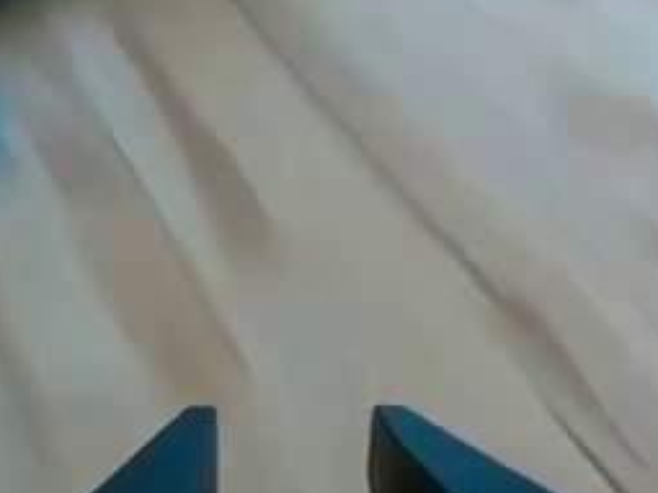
Q: Let me know whether pixel (525,403) is farther from the camera than 10 inches.
A: yes
Q: I want the one farther from the camera, pixel (411,52) or pixel (166,298).
A: pixel (411,52)
Q: Quick check: how far is pixel (463,452) from pixel (550,148)?
A: approx. 12.6 inches
Q: please estimate depth for pixel (550,148)
A: approx. 15.5 inches
Q: I want to know how far pixel (463,452) is from the camera.
A: approx. 3.6 inches
Q: Report the depth value at pixel (445,259).
A: approx. 14.2 inches
Q: Depth reading at pixel (359,158)?
A: approx. 15.8 inches
Q: What's the distance between pixel (359,158) and pixel (411,52)?
A: approx. 3.0 inches
